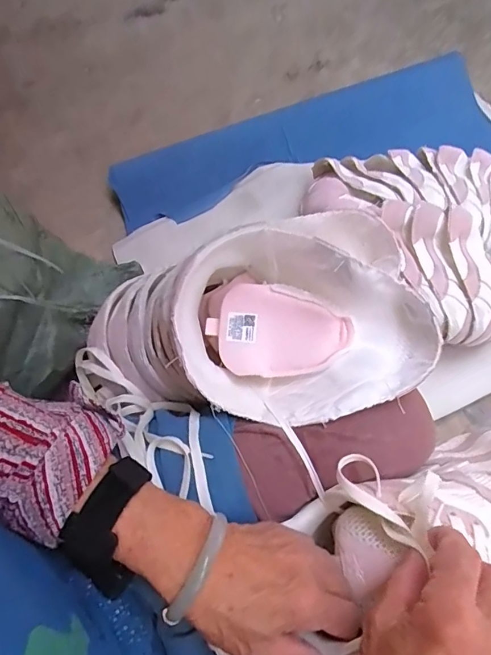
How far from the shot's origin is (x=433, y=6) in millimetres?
1117

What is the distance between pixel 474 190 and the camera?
0.709m

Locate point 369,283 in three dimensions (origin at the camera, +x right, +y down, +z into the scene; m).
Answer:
(0.095, -0.034, 0.345)

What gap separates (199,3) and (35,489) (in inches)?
52.66

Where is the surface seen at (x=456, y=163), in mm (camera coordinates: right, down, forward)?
(345, -268, 739)

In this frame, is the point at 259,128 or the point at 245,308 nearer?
the point at 245,308

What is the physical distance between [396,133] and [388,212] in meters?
0.332

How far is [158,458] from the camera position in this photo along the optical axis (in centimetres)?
34.9

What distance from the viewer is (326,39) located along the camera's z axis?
1115mm

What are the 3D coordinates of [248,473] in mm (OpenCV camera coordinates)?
(2, 110, 340)

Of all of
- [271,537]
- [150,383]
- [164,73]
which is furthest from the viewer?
[164,73]

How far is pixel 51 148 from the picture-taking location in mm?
1045

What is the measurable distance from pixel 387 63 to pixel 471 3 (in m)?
0.309

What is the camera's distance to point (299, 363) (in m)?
0.384

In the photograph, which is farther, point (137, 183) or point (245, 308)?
point (137, 183)

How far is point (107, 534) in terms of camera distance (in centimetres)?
26.3

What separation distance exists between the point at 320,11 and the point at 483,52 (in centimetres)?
41.1

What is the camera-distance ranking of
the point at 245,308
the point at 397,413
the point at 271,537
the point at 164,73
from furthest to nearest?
the point at 164,73, the point at 245,308, the point at 397,413, the point at 271,537

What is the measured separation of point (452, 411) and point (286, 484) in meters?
0.451

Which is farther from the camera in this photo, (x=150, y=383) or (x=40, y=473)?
(x=150, y=383)

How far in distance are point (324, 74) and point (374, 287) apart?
91.0 cm

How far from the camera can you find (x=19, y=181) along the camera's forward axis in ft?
3.482

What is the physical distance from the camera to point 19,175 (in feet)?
3.461
